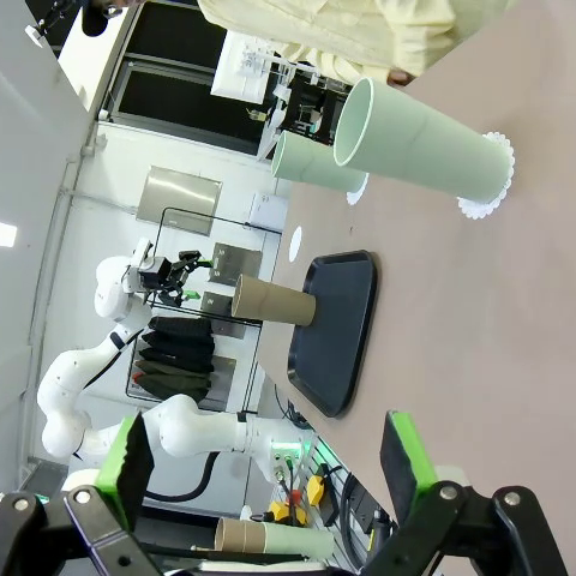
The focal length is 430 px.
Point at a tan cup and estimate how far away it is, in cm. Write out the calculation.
Pixel: (274, 300)
Edge pixels: (269, 321), (279, 286)
Span in pixels = √((279 − 269)² + (321 − 286)²) = 36 px
Actual span ≈ 7.1 cm
Depth = focal length × actual span ÷ span in pixels = 430 × 7.1 ÷ 36 = 84.8 cm
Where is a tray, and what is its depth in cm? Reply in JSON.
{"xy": [337, 325], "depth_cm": 72.3}
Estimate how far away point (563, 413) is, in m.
0.251
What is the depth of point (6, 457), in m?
3.638
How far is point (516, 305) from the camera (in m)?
0.327
